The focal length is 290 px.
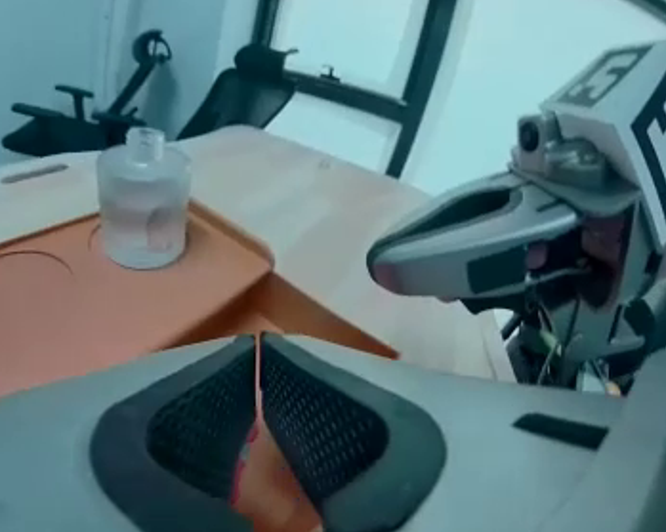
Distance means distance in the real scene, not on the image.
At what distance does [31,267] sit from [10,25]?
1.988 metres

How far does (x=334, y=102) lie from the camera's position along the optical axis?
1.302 m

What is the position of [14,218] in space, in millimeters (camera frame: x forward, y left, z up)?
(211, 377, 34)

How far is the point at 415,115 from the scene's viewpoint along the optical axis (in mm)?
1175

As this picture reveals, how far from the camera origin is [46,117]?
688 mm

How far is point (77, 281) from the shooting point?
0.467ft

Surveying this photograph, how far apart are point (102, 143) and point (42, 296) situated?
1.311 m

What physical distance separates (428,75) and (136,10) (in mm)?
1704

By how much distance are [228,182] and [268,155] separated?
0.754 feet

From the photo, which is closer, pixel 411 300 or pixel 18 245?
pixel 18 245

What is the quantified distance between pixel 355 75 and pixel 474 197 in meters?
1.359

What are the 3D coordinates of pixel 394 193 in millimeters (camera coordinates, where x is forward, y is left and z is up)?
(716, -155, 173)

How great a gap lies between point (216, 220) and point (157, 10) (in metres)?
1.741

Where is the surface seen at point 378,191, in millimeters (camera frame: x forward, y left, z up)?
(695, -114, 174)

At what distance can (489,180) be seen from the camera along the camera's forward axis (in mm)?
190

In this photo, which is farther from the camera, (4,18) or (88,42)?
(88,42)

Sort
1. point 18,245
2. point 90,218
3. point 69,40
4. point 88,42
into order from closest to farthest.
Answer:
point 18,245 → point 90,218 → point 69,40 → point 88,42

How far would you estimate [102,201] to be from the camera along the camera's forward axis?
0.143m

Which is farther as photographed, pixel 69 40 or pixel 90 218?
pixel 69 40

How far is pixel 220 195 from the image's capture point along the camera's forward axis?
0.436m

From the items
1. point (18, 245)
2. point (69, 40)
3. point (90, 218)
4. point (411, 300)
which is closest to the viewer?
point (18, 245)

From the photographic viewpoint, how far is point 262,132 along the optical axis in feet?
2.746

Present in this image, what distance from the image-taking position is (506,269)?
14.1 centimetres
